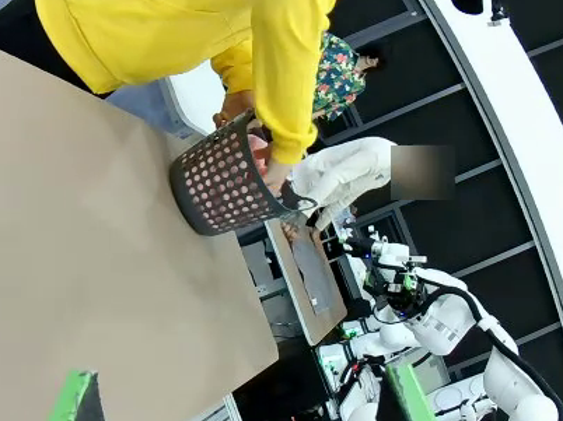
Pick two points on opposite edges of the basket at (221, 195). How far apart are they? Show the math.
True size ≈ 20.4 cm
Edge pixels: (204, 138), (248, 225)
Size in the image = √((248 - 204)² + (225 - 138)²) = 97 px
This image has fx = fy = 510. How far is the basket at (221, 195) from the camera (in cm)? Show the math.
Distance = focal length · true size / size in the image = 510 · 20.4 / 97 = 107.3 cm
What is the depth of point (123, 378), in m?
0.650
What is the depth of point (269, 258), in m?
2.247
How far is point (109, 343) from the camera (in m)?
0.652
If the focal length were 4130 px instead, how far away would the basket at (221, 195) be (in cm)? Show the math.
Distance = focal length · true size / size in the image = 4130 · 20.4 / 97 = 868.6 cm
